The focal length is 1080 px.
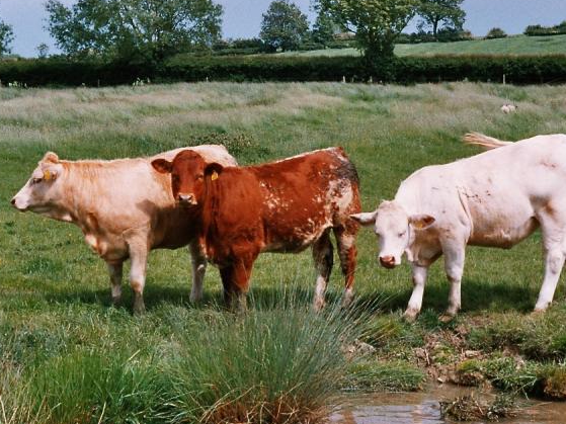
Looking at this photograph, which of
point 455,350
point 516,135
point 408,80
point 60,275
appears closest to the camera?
point 455,350

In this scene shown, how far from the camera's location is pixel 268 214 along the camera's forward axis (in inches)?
517

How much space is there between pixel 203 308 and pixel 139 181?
184 cm

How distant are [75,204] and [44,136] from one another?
1536cm

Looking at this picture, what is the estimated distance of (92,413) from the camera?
8.84 meters

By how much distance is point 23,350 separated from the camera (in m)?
9.63

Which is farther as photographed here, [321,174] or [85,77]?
[85,77]

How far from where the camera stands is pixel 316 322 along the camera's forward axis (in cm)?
906

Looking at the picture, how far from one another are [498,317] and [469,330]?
586mm

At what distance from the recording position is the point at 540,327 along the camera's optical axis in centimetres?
1223

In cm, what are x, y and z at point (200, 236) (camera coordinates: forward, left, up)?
(1311, 99, -29)

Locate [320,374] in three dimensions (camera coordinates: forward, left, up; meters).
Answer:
(8.76, -0.30, -1.32)

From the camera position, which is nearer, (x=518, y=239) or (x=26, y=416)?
(x=26, y=416)

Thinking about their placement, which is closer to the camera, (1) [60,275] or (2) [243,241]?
(2) [243,241]

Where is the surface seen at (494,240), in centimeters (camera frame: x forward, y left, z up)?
(1365, -269, -36)

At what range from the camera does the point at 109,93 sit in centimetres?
4646

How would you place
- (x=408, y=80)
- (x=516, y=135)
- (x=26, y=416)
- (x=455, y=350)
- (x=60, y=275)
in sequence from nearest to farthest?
(x=26, y=416)
(x=455, y=350)
(x=60, y=275)
(x=516, y=135)
(x=408, y=80)

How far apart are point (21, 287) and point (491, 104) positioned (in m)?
25.4

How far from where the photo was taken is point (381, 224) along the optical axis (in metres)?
12.7

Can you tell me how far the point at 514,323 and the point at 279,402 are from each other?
4706mm

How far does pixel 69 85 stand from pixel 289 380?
68.3m

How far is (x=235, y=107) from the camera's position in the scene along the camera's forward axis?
37274 millimetres

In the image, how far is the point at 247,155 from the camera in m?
26.8
